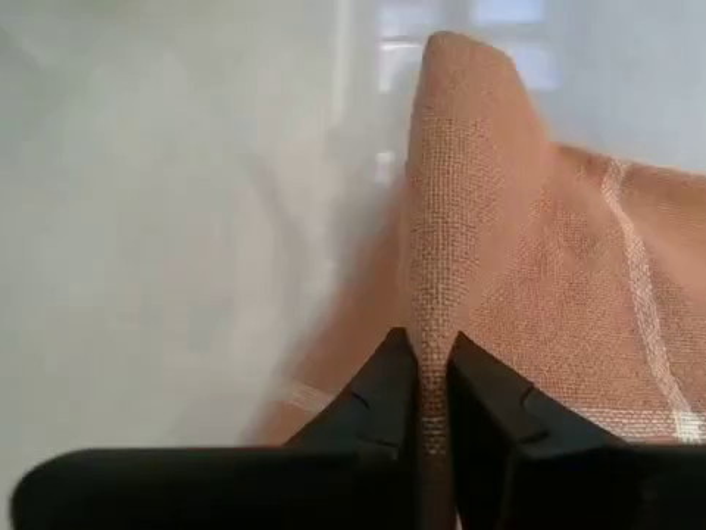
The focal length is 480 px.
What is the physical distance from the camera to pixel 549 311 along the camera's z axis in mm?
157

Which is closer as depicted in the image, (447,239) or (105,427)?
(447,239)

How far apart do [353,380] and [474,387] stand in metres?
0.019

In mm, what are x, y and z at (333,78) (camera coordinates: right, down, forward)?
(-9, -83, 214)

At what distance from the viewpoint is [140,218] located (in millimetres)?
197

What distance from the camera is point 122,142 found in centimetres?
21.3

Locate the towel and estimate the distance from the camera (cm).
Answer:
[640, 296], 15.8 cm

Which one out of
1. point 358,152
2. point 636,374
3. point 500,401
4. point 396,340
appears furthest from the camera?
point 358,152

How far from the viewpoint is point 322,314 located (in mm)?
173

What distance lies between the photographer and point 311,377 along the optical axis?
0.541ft

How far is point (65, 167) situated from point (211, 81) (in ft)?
0.237

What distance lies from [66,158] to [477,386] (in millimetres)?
209

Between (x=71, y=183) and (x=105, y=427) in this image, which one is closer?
(x=105, y=427)

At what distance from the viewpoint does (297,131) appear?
205mm

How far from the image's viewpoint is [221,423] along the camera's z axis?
6.42 inches

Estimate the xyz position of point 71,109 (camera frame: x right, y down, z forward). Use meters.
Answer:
(-0.126, -0.070, 0.223)

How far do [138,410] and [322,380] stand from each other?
64mm

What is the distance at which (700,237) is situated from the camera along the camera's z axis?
16.8 cm
